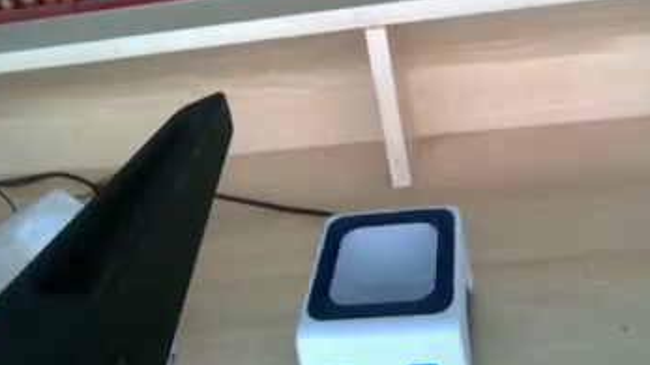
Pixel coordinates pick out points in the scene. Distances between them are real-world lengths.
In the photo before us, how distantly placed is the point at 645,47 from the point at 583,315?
0.272m

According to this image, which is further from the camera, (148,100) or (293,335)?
(148,100)

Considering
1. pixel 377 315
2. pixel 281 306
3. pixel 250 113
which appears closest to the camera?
pixel 377 315

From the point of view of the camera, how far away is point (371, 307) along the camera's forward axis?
30.6 centimetres

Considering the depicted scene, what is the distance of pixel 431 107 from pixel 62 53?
1.076ft

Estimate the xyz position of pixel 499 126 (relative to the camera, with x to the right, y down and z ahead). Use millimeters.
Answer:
(167, -53, 563)

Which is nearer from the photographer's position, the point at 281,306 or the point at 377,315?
the point at 377,315

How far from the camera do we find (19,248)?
431 mm

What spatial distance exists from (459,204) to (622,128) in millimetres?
172

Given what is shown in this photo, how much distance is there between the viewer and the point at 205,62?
0.613 meters

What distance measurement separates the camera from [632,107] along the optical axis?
51.4 cm

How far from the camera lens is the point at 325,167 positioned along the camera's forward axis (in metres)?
0.593

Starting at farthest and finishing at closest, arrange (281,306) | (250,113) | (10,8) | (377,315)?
(10,8), (250,113), (281,306), (377,315)

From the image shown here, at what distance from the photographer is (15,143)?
716 millimetres

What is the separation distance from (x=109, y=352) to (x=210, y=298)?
1.222 feet

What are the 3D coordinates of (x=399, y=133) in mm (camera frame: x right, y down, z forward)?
(66, -42, 519)

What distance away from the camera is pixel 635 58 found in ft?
1.613

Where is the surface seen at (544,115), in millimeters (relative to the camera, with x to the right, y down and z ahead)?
(205, -62, 544)

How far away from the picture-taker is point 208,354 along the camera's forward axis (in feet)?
1.307

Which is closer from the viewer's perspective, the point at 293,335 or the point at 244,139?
the point at 293,335

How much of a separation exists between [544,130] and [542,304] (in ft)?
0.748

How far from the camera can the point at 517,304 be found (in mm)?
367
